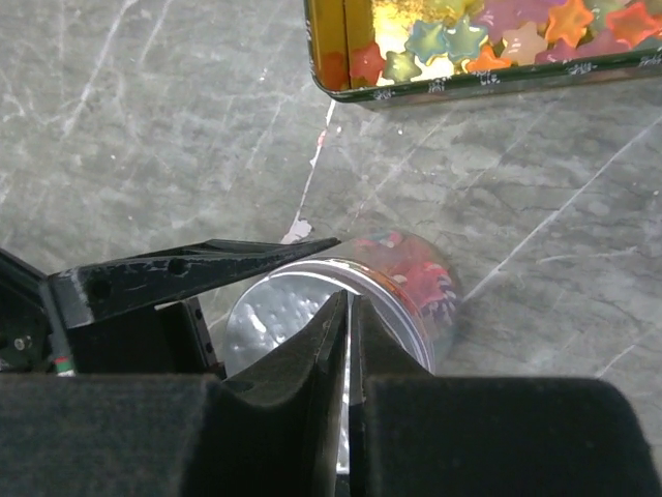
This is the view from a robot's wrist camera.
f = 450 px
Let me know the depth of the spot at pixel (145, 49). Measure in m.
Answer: 0.303 m.
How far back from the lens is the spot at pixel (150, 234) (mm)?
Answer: 330 mm.
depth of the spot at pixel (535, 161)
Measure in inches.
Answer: 8.7 in.
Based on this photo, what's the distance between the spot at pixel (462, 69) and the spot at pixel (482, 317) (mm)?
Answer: 131 mm.
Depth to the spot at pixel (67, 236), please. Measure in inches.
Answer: 14.3 in.
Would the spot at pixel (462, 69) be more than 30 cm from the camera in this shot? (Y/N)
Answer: N.
